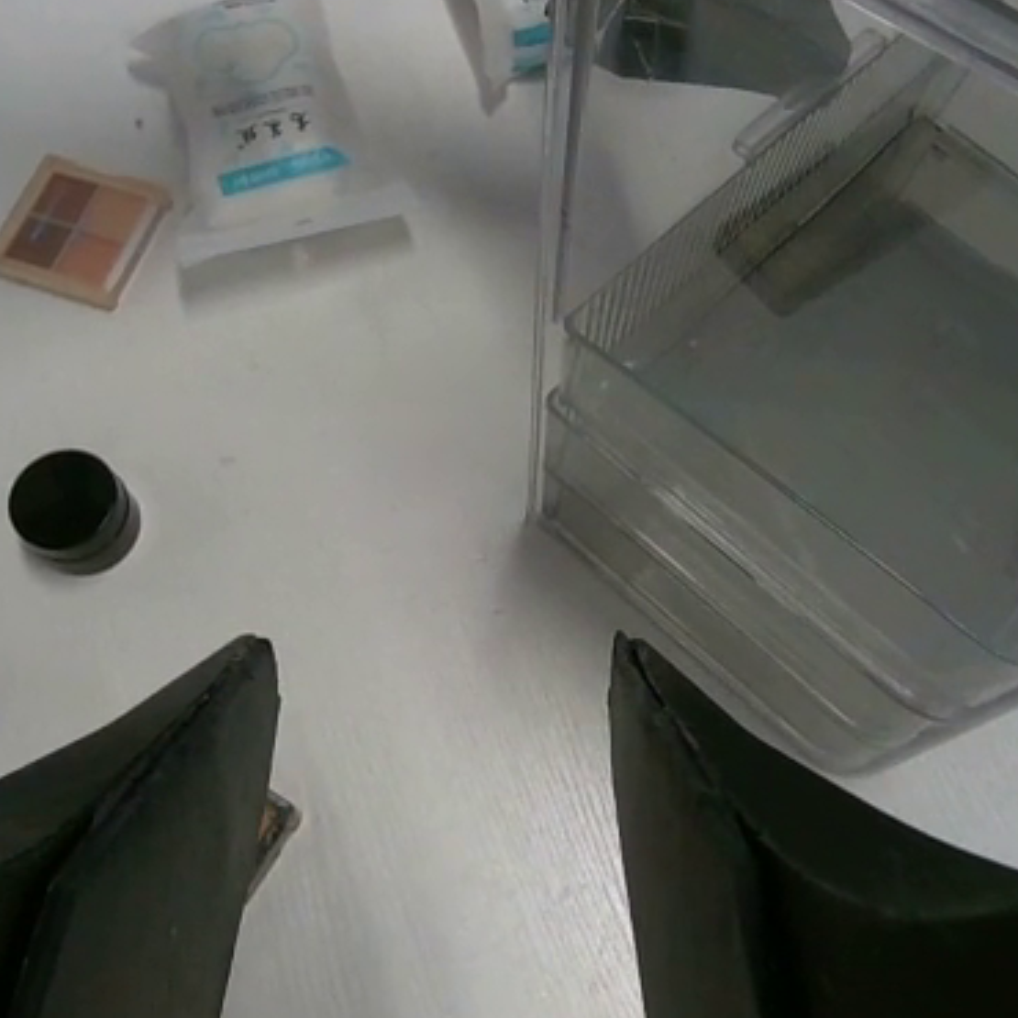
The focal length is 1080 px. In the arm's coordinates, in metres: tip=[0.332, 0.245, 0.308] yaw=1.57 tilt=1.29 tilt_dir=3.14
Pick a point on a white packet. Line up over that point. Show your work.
White packet: at (246, 67)
Spot straight below the gripper: (461, 884)
Error right in the picture ~ -0.107 m
Error up in the picture ~ 0.363 m
Picture right, in the arm's axes = (cos(yaw), sin(yaw)) = (cos(1.57), sin(1.57)) = (0.001, 1.000)
Picture up, in the arm's axes = (-sin(yaw), cos(yaw)) = (-1.000, 0.001)
Move = error right * picture right + error up * picture up = -0.107 * (0.001, 1.000) + 0.363 * (-1.000, 0.001) = (-0.363, -0.107) m
Target = tip + move = (0.332, 0.245) + (-0.363, -0.107) = (-0.031, 0.138) m
Distance to move = sqrt((-0.363)**2 + (-0.107)**2) = 0.378 m
Lined up before the move (within 0.02 m)? 0.378 >= 0.02, so no
